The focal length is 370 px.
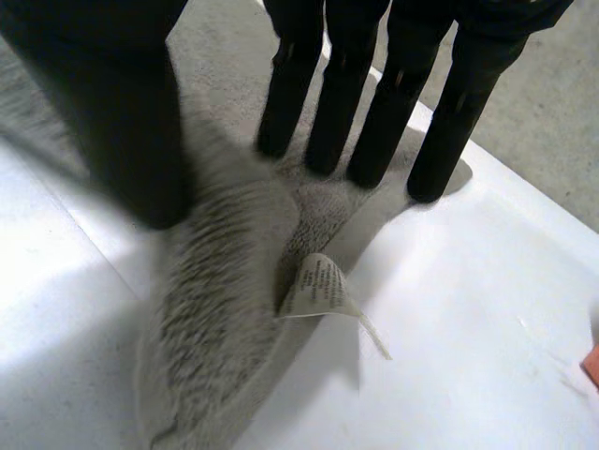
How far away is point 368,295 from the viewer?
183mm
